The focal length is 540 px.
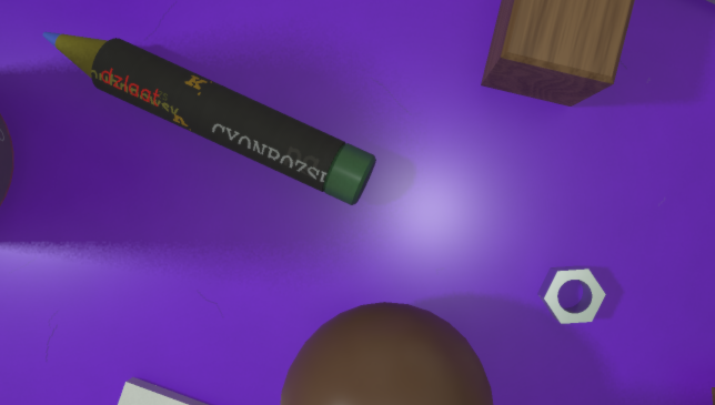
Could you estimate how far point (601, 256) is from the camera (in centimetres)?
16.8

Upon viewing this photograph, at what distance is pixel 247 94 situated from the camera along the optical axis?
6.95 inches

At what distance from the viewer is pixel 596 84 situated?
136 mm

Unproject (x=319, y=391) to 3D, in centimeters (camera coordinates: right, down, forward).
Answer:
(-0.9, 4.4, 12.6)

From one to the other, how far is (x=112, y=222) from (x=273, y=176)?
54 millimetres

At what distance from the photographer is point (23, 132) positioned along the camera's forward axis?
0.18 metres

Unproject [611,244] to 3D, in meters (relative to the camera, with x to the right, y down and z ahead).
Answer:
(0.080, 0.013, 0.167)

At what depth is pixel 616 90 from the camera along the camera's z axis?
0.17 metres

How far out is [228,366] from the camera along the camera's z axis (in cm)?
17.8

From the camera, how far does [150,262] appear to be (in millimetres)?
180

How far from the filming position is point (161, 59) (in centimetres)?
16.7
